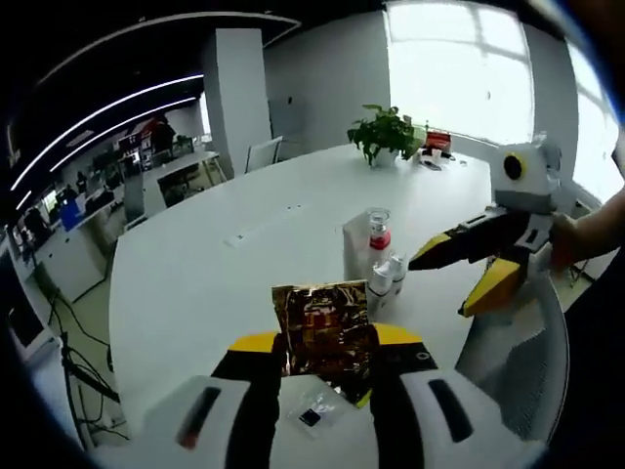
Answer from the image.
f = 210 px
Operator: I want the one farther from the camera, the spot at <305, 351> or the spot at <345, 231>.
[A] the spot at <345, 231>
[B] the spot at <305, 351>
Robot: A
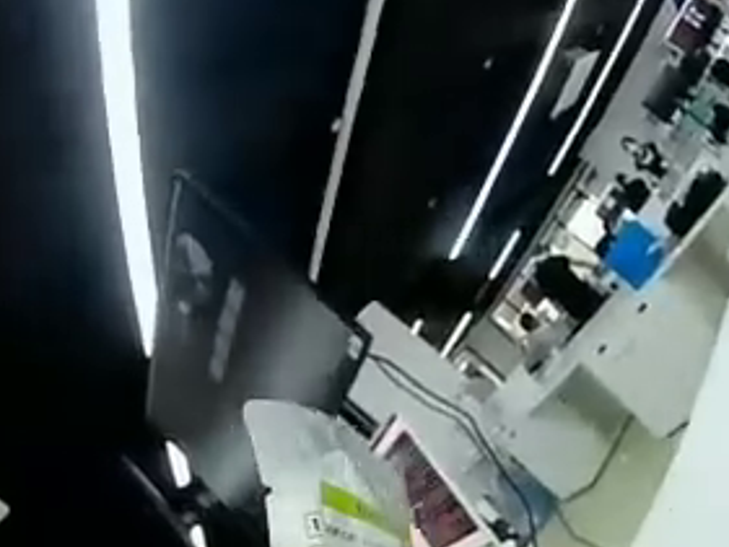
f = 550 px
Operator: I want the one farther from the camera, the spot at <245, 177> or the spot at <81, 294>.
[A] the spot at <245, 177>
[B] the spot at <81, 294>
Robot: A
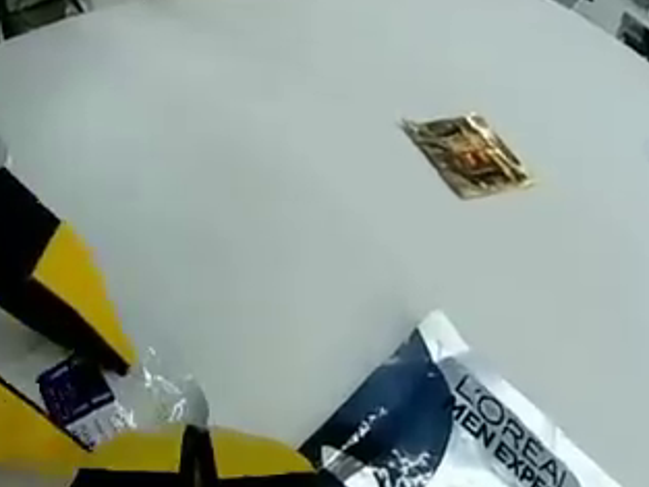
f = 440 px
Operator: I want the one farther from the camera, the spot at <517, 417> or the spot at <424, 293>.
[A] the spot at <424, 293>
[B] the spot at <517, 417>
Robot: A
